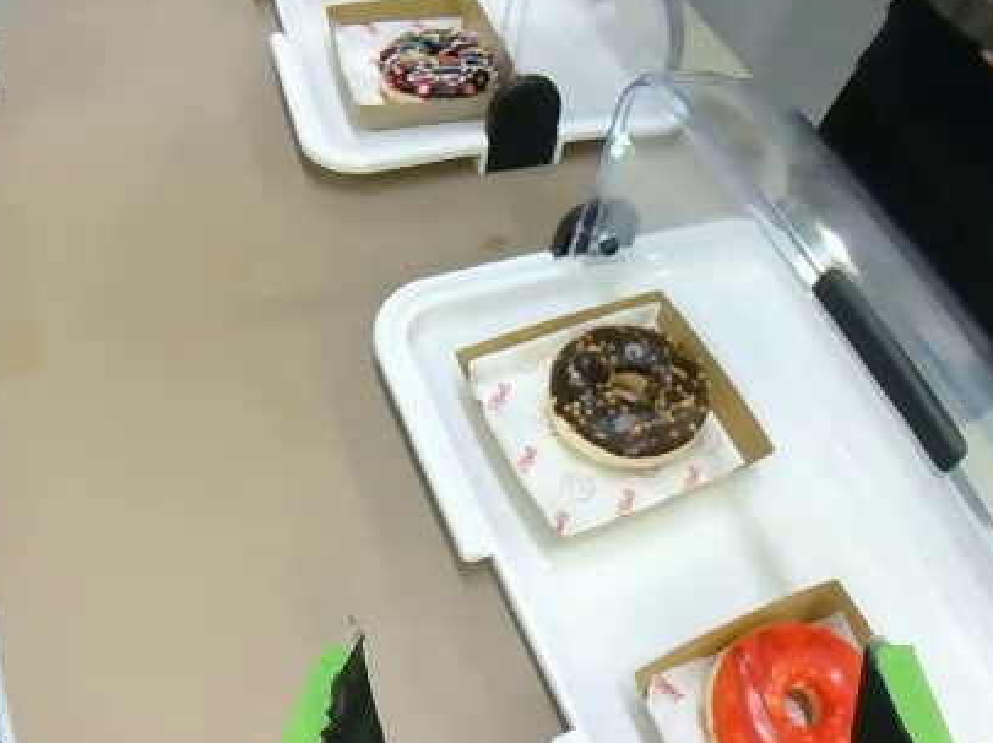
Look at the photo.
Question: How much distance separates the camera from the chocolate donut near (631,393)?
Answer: 0.510 m, roughly.

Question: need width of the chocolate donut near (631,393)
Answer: 0.091 m

